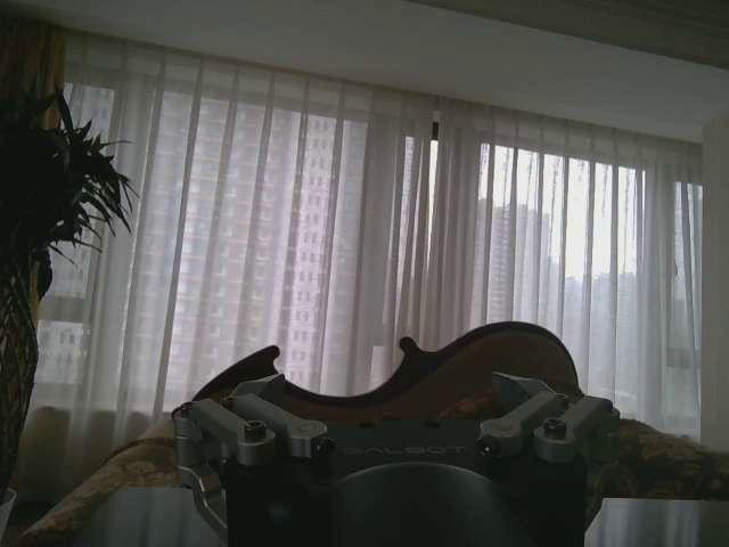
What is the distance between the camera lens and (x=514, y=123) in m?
2.78

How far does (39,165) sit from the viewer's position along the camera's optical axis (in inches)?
56.53

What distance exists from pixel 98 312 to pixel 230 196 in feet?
2.90

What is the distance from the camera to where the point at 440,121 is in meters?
2.69

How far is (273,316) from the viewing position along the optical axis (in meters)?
2.38

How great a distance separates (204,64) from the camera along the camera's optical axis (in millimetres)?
2421

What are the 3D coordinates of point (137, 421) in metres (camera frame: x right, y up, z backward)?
(-1.142, -0.717, -2.211)

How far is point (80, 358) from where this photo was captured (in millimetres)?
2204

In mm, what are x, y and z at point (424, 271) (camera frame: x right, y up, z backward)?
(329, 31, -2570)

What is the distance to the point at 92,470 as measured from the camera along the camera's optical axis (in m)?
2.15

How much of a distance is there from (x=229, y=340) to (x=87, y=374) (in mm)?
701

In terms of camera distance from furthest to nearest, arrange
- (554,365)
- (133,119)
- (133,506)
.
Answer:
(133,119), (554,365), (133,506)

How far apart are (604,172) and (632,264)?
61.9 centimetres

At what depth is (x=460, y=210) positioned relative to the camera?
8.733 feet

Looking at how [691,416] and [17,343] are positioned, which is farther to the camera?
[691,416]

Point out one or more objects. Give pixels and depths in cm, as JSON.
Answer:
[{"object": "curtains", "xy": [343, 228], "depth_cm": 249.3}]

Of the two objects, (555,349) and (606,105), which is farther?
(606,105)

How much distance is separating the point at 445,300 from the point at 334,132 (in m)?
1.14
